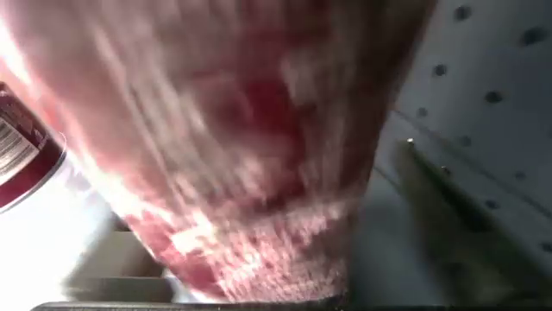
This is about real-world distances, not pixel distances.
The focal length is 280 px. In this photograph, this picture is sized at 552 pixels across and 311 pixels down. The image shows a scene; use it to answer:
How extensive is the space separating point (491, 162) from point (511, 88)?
3.5cm

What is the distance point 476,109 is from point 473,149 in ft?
0.065

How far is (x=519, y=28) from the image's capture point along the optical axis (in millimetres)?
93

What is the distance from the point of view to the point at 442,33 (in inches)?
4.55

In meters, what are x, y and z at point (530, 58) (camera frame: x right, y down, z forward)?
(0.086, -0.032, 0.094)

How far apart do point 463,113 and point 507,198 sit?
4.1 cm

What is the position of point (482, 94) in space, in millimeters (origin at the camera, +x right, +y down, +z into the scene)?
(84, -24, 112)

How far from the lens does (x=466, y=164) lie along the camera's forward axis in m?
0.133

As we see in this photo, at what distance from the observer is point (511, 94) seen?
10.3 centimetres

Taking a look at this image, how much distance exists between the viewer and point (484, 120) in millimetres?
117

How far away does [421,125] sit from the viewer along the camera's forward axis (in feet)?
0.487

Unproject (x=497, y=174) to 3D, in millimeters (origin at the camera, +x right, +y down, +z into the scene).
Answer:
(97, 8, 121)

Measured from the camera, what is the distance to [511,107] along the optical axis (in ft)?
0.344

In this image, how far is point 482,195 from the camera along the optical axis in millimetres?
133

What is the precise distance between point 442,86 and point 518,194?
5.6 centimetres

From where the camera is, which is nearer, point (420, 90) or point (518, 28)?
point (518, 28)

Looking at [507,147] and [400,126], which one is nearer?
[507,147]

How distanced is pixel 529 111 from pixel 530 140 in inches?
0.45

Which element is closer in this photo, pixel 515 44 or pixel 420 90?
pixel 515 44

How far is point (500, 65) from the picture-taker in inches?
4.02

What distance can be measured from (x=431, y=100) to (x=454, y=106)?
12 millimetres
